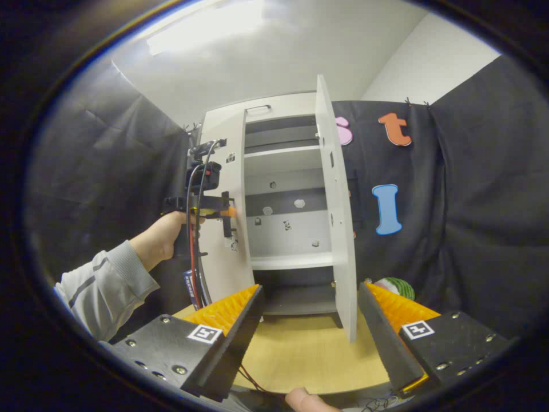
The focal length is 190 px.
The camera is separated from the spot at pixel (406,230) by eight hundred fourteen millimetres.
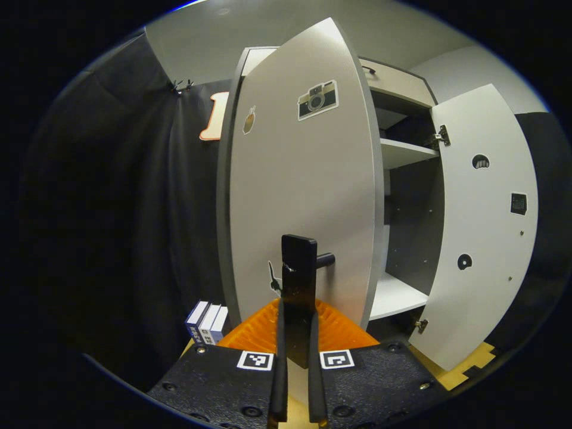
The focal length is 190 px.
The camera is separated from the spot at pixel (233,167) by two hundred seventy-seven millimetres.
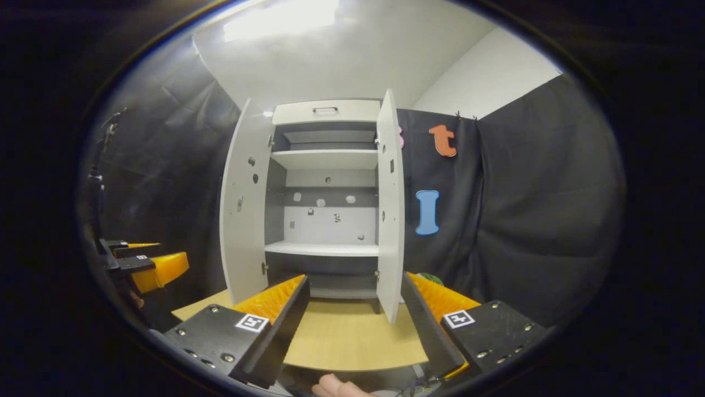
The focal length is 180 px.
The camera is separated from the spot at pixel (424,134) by one thousand ninety-six millimetres.
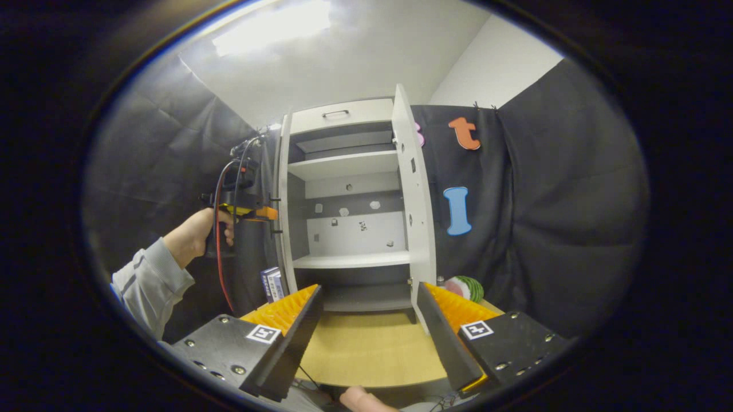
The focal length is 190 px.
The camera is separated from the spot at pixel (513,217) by nine hundred one millimetres.
